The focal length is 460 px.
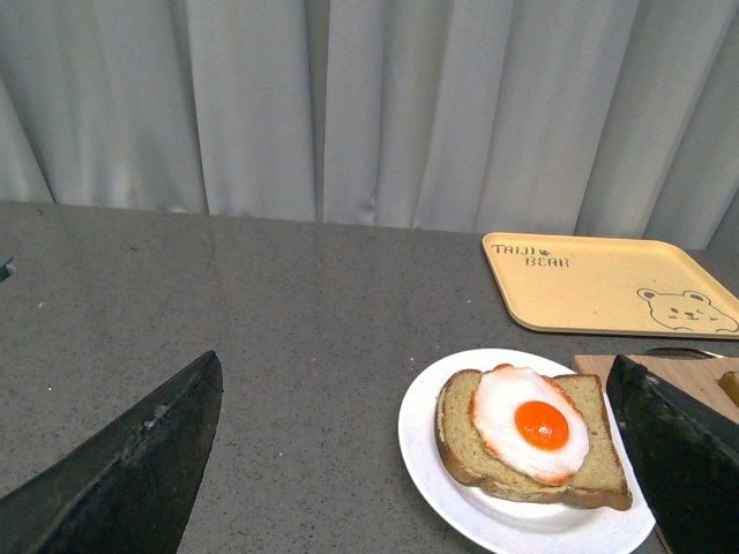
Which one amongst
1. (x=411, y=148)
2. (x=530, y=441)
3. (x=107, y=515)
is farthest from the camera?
(x=411, y=148)

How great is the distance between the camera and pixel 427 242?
714 mm

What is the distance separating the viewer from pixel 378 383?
0.449 metres

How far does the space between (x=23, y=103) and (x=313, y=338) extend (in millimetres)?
575

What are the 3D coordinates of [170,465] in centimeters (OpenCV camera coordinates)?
(-3.3, 3.0, 7.7)

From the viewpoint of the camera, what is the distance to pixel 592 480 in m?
0.337

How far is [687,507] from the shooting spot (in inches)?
3.00

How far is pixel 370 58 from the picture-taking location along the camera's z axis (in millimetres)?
588

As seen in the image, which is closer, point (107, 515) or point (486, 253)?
point (107, 515)

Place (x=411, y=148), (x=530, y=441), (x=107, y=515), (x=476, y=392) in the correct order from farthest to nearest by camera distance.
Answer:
(x=411, y=148), (x=476, y=392), (x=530, y=441), (x=107, y=515)

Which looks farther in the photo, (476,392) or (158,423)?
(476,392)

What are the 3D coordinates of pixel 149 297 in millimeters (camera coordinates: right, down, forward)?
(-263, 16, 550)

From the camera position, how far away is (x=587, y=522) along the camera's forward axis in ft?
1.077

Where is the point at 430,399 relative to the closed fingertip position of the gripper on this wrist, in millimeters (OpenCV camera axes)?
(43, 84, 303)

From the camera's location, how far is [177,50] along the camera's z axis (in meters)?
0.614

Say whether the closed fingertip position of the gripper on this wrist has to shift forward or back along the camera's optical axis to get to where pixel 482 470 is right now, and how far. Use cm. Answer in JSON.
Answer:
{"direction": "forward", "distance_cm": 24.6}

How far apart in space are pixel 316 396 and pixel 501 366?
0.171 meters

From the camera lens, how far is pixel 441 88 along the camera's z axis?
60.7 cm

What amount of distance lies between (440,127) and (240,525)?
53.3 centimetres

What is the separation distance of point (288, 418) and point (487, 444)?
172 millimetres

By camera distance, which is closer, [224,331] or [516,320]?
[224,331]

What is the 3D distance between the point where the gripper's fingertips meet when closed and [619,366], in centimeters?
4.2

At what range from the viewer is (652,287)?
634mm

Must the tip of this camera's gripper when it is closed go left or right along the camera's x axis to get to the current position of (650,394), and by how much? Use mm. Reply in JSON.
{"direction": "right", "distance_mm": 41}

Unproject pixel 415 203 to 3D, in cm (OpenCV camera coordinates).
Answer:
(7.2, -12.4, 71.7)

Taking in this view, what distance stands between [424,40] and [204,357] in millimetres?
599

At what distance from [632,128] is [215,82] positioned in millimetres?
582
